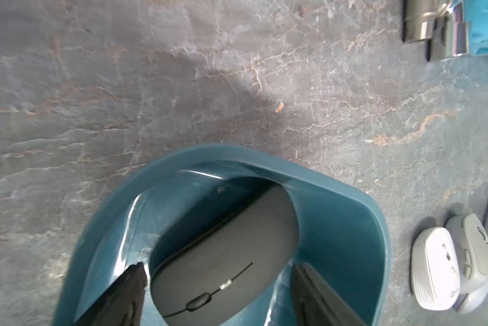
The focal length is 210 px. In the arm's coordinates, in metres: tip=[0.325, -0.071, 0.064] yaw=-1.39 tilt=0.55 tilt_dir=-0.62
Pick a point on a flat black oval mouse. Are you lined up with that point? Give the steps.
Flat black oval mouse: at (235, 243)
Spot straight below the gripper: (192, 244)
Gap right in the image ≈ 0.026 m
Gap up in the image ≈ -0.002 m
Image right, in the arm's axes = (cos(yaw), sin(yaw)) = (cos(-1.39), sin(-1.39)) = (0.180, -0.984)
Image up, in the arm's axes = (-sin(yaw), cos(yaw)) = (0.984, 0.180)
Move = gap right × image right + gap up × image up = 0.026 × (0.180, -0.984) + (-0.002) × (0.984, 0.180) = (0.003, -0.026) m
Target = tip + move = (0.325, -0.071) + (0.003, -0.026) = (0.328, -0.097) m
Distance to move = √(0.003² + (-0.026)²) = 0.026 m
Lined up (within 0.02 m)? 0.026 ≥ 0.02, so no
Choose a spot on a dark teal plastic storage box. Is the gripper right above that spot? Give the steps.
Dark teal plastic storage box: at (338, 189)
Spot straight below the gripper: (192, 244)
Gap right in the image ≈ 0.058 m
Gap up in the image ≈ 0.035 m
Image right, in the arm's axes = (cos(yaw), sin(yaw)) = (cos(-1.39), sin(-1.39)) = (0.180, -0.984)
Image up, in the arm's axes = (-sin(yaw), cos(yaw)) = (0.984, 0.180)
Move = gap right × image right + gap up × image up = 0.058 × (0.180, -0.984) + 0.035 × (0.984, 0.180) = (0.045, -0.051) m
Target = tip + move = (0.325, -0.071) + (0.045, -0.051) = (0.370, -0.122) m
Distance to move = √(0.045² + (-0.051)²) = 0.068 m
Lined up (within 0.02 m)? 0.068 ≥ 0.02, so no
